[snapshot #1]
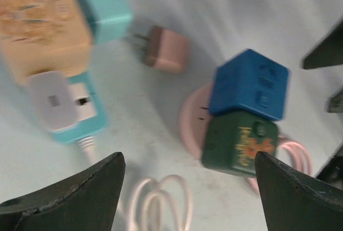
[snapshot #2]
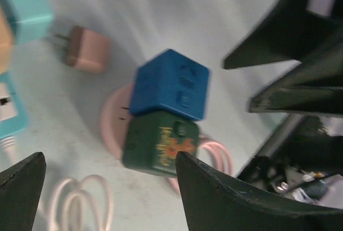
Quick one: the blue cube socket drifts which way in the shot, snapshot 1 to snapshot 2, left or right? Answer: left
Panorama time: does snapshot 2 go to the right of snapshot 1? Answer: yes
